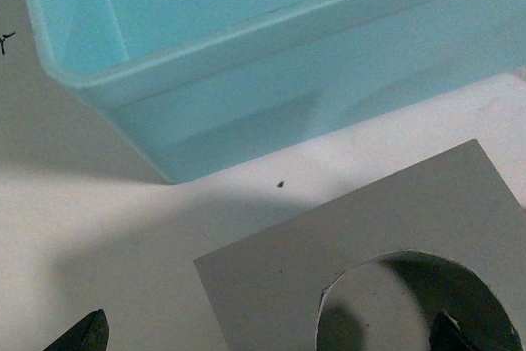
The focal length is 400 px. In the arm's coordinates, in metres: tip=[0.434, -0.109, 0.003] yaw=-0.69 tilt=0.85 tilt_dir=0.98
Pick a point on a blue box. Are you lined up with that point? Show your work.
Blue box: at (215, 77)
Spot straight below the gripper: (259, 317)
Offset right in the picture ≈ -0.013 m
Offset up in the picture ≈ 0.067 m
Picture right, in the arm's axes = (cos(yaw), sin(yaw)) = (cos(-0.69), sin(-0.69)) = (0.771, -0.637)
Picture up, in the arm's axes = (-sin(yaw), cos(yaw)) = (0.637, 0.771)
Move = offset right · picture right + offset up · picture up = -0.013 · (0.771, -0.637) + 0.067 · (0.637, 0.771) = (0.033, 0.060) m
New position = tip + move = (0.434, -0.109) + (0.033, 0.060) = (0.467, -0.049) m
Length of the move = √(0.033² + 0.060²) = 0.068 m
Lined up (within 0.02 m)? 0.068 ≥ 0.02, so no
